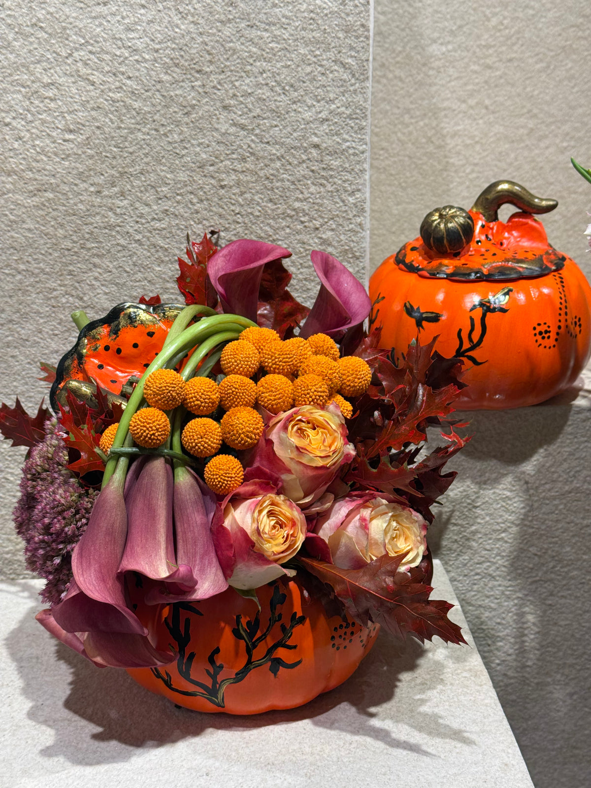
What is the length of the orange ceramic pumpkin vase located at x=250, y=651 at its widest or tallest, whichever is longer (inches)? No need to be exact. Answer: Roughly 8 inches.
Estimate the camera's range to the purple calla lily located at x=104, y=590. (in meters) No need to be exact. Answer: Maybe 0.69 meters.
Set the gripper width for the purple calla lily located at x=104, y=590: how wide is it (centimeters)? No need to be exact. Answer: 6 centimeters, roughly.
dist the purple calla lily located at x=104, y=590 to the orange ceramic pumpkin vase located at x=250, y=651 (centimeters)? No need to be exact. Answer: Estimated: 15 centimeters.
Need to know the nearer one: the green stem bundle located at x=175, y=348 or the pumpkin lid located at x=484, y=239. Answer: The green stem bundle is closest.
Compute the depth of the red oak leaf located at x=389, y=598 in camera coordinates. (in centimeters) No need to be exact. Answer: Its depth is about 74 centimeters.
